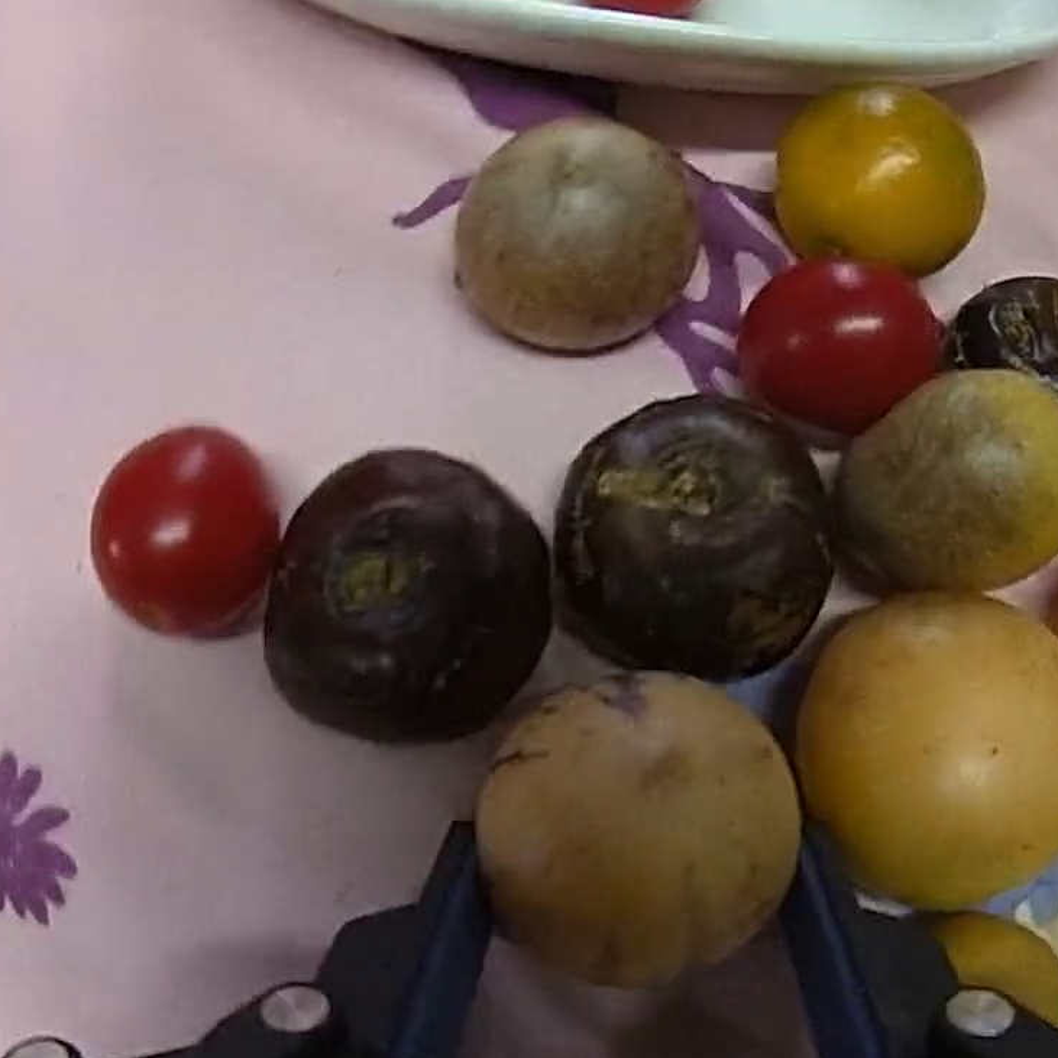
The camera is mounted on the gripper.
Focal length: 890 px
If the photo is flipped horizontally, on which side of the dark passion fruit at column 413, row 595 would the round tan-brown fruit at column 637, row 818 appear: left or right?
Left
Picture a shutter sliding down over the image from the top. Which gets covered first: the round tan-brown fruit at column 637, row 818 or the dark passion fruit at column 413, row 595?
The dark passion fruit
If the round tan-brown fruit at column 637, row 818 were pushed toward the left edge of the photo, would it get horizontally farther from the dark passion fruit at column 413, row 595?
No
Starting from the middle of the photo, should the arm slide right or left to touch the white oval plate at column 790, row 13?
Right
